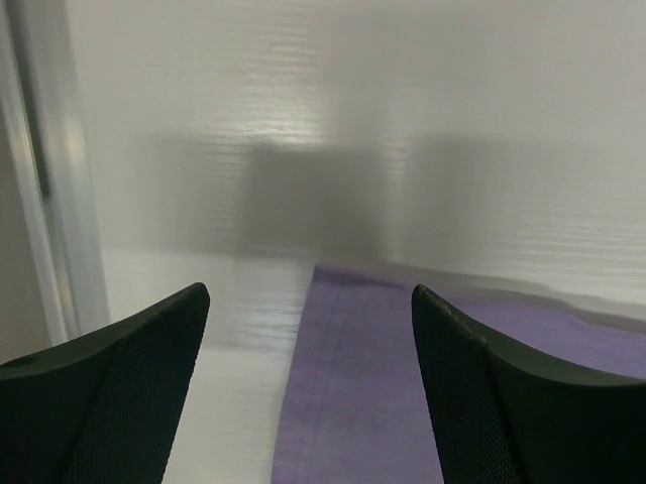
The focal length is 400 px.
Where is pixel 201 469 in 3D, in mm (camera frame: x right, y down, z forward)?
(-65, 120, 210)

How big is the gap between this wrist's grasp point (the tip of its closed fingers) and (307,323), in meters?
0.033

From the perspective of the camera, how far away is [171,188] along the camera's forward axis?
0.536 ft

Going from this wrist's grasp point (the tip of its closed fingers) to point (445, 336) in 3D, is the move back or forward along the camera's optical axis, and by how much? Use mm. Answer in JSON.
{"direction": "back", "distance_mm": 45}

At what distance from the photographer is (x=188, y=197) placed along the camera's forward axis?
16.4 centimetres

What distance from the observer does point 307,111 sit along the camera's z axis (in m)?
0.150

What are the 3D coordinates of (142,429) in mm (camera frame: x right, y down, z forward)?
(-44, 45, 96)

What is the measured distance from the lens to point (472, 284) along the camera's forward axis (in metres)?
0.167

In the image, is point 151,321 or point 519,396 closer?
point 519,396

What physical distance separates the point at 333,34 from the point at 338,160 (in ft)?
0.147

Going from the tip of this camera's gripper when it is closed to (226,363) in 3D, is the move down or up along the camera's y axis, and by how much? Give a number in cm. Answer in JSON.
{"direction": "down", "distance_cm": 3.9}

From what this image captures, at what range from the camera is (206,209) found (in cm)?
16.5

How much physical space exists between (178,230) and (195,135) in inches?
1.60

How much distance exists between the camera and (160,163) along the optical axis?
160 mm

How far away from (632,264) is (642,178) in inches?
1.38

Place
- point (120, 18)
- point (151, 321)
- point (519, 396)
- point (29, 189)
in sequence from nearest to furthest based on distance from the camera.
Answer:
point (519, 396), point (151, 321), point (120, 18), point (29, 189)

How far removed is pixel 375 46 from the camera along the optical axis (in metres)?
0.142

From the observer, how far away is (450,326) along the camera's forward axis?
10.2cm

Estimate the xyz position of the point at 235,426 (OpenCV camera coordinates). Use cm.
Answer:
(-4.4, 9.1, 19.9)

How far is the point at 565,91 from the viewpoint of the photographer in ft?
0.465

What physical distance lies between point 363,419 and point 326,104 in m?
0.145

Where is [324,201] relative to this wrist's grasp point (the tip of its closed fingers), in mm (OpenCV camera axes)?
(7, -35, 11)

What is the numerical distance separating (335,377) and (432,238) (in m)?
0.079

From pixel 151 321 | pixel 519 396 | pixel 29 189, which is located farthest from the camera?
pixel 29 189

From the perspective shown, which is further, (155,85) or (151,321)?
(155,85)

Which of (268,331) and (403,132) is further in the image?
(268,331)

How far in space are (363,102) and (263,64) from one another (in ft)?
0.130
